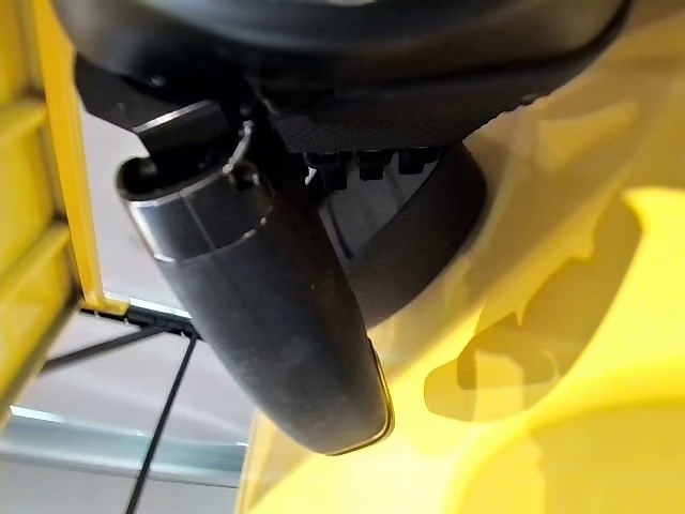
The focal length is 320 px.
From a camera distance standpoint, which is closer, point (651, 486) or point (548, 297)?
point (651, 486)

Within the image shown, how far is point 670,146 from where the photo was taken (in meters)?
0.092

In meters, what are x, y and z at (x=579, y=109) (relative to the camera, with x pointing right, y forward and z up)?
(0.089, 0.120, 0.059)

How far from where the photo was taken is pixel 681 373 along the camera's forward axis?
0.241 ft

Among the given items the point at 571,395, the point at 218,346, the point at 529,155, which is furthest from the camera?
the point at 529,155

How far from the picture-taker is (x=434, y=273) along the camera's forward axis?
0.507ft

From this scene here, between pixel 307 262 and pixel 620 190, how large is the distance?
0.106m

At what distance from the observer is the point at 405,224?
0.150 metres

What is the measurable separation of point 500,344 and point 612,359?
1.33 inches

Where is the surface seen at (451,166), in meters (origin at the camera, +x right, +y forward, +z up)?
(0.048, 0.142, 0.044)

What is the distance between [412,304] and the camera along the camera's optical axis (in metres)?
0.162

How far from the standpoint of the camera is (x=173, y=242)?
5.2 cm

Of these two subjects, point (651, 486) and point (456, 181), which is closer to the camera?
point (651, 486)

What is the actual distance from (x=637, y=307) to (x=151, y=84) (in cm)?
11.7

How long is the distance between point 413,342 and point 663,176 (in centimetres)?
10.5

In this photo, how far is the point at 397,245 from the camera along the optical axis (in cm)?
15.3

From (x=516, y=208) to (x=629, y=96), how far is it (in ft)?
0.158

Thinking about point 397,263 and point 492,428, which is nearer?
point 492,428

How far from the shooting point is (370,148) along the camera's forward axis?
61 millimetres

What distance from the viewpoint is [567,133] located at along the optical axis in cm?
12.2

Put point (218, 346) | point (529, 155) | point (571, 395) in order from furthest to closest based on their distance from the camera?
1. point (529, 155)
2. point (571, 395)
3. point (218, 346)

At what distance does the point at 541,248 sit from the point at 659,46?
73 mm

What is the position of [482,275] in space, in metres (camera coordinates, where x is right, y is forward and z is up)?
(0.057, 0.130, -0.003)
